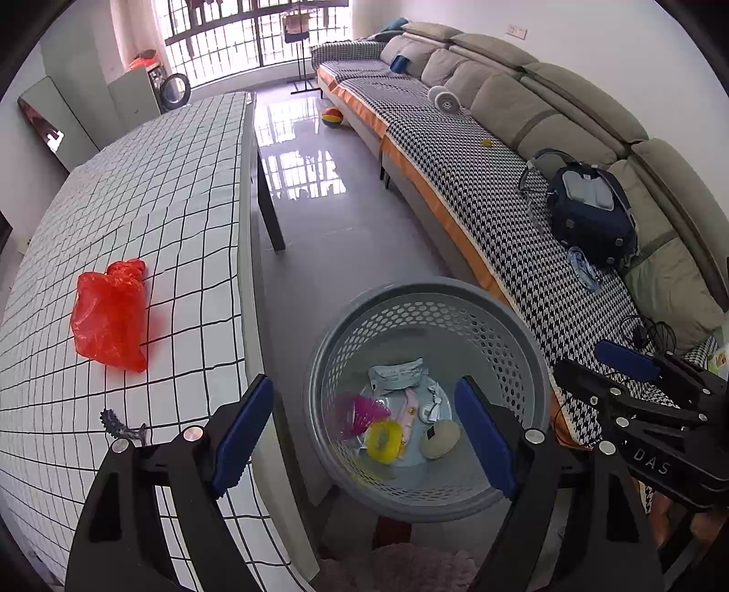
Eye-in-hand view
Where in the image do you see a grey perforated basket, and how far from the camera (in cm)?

(523, 337), 28.4 cm

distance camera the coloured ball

179.8 cm

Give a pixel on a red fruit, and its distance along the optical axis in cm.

The camera can't see the red fruit from here.

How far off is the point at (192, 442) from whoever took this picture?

6.6 cm

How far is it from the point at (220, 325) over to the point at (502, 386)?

34.8 cm

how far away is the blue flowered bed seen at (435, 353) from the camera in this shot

I can't spot any blue flowered bed.

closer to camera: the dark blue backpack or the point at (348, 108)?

the dark blue backpack

